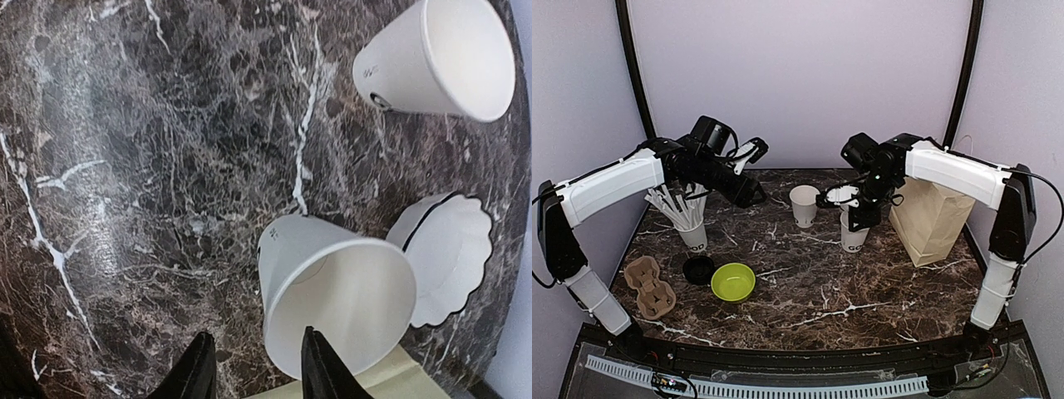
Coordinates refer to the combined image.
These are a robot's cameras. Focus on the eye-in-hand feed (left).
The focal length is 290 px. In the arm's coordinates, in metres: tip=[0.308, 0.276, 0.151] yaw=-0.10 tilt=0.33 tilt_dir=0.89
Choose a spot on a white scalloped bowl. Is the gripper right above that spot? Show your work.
White scalloped bowl: at (449, 258)
Going straight down, the gripper lands at: (227, 236)
Error right in the image ~ 0.234 m
Error up in the image ~ -0.041 m
Image right, in the arm's axes = (cos(yaw), sin(yaw)) = (cos(-0.10), sin(-0.10)) = (0.995, -0.100)
Image up, in the arm's axes = (-sin(yaw), cos(yaw)) = (0.100, 0.995)
Move = error right * image right + error up * image up = 0.234 * (0.995, -0.100) + (-0.041) * (0.100, 0.995) = (0.229, -0.064) m
Goal = tip + move = (0.308, 0.276) + (0.229, -0.064) = (0.537, 0.212) m
Distance to move = sqrt(0.229**2 + (-0.064)**2) = 0.238 m
Lined up (within 0.02 m)? 0.238 >= 0.02, so no
